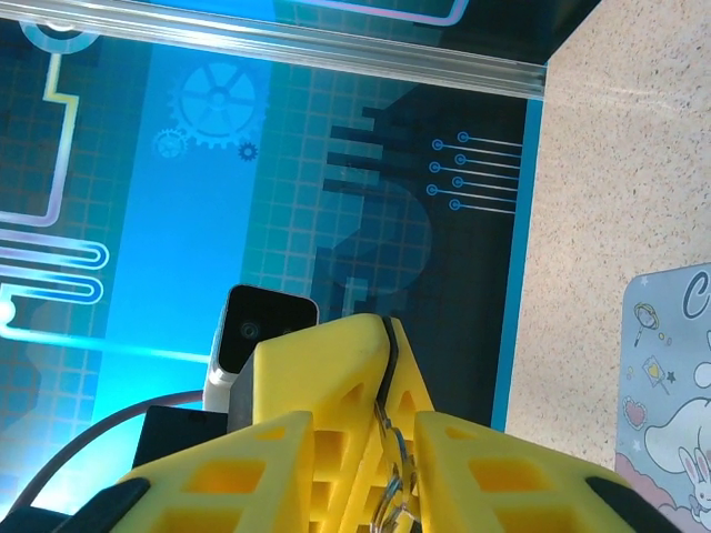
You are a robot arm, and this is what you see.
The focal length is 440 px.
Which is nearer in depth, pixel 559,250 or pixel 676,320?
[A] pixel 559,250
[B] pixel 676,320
B
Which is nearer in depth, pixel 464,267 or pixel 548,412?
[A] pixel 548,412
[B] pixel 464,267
A
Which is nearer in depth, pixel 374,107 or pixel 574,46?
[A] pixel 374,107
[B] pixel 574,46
B
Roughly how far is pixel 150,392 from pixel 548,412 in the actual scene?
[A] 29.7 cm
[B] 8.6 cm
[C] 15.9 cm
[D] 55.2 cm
D
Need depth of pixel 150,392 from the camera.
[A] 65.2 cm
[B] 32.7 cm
A
